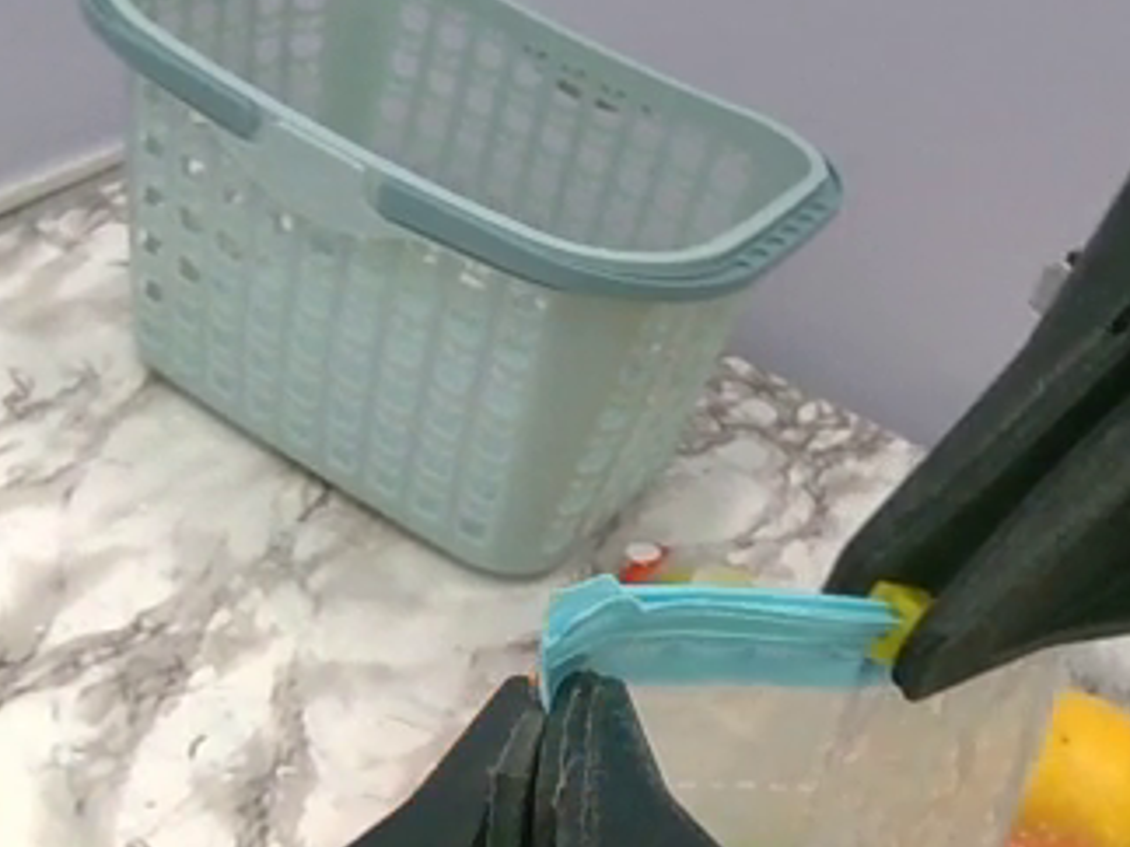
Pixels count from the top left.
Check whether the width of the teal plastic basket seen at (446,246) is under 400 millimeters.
Yes.
